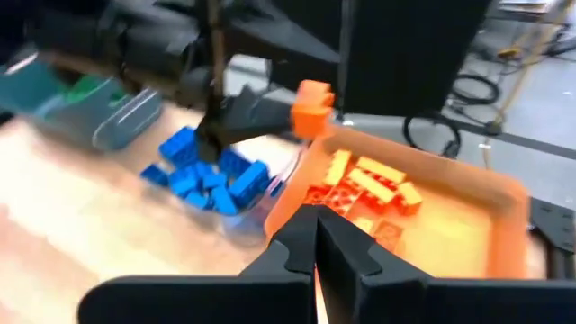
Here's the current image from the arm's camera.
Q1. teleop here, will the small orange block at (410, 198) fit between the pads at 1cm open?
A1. No.

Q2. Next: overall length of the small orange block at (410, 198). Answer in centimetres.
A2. About 4.2cm.

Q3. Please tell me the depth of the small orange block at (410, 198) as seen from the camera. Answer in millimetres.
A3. About 371mm.

